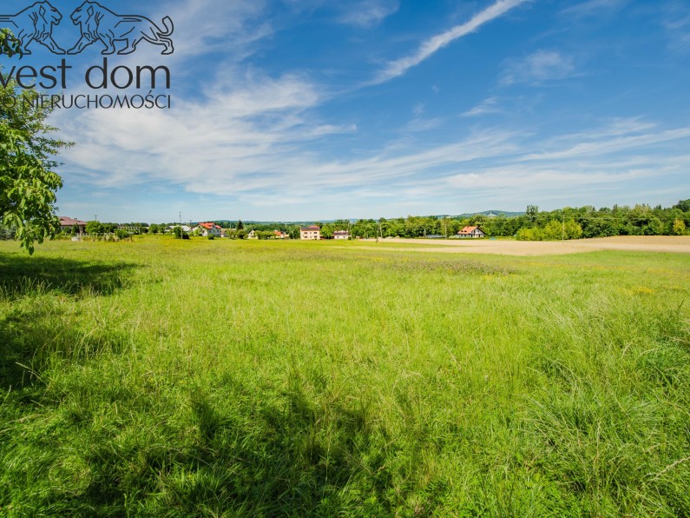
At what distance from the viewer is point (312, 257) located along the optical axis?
107 feet

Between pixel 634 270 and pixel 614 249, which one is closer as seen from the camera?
pixel 634 270

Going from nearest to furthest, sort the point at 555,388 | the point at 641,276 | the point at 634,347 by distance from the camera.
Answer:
the point at 555,388 < the point at 634,347 < the point at 641,276

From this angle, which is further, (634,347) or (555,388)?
(634,347)

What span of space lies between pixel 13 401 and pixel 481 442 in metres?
5.99

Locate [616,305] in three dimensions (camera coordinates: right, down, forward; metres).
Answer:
(7.22, 1.24, 7.78)

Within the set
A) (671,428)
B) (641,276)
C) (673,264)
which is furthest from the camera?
(673,264)

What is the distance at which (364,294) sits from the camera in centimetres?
1152

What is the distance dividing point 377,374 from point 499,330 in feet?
12.0

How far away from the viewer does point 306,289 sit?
11880mm

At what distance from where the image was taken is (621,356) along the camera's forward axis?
15.8ft

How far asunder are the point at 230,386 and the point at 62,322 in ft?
15.0

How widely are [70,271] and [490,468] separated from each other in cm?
1994

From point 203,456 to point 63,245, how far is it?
55.0 metres

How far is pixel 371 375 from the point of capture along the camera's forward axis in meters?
4.96

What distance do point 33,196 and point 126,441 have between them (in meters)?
5.95

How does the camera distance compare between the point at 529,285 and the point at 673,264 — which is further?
the point at 673,264

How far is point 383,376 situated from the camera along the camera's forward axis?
188 inches

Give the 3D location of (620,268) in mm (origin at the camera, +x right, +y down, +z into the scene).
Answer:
(21976, 745, 23372)

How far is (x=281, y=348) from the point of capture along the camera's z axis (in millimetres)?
6158

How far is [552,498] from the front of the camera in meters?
2.81

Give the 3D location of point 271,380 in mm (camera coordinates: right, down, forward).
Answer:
(-1232, 2031, 4981)

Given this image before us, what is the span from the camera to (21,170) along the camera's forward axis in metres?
6.50
